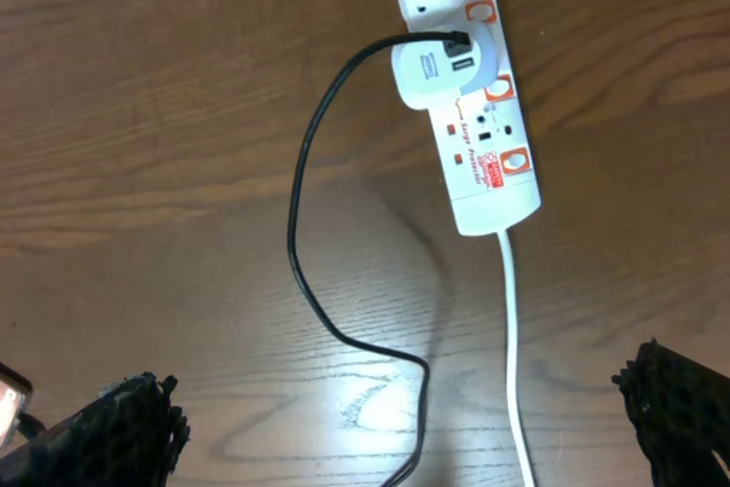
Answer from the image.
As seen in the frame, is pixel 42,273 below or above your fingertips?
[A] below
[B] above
[B]

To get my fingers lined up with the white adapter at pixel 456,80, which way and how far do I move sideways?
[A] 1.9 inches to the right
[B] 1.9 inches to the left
[A]

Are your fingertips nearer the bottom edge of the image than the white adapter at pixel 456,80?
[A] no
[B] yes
[B]

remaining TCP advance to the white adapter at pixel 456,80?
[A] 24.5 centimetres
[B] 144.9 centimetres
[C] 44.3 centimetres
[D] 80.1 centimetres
[A]

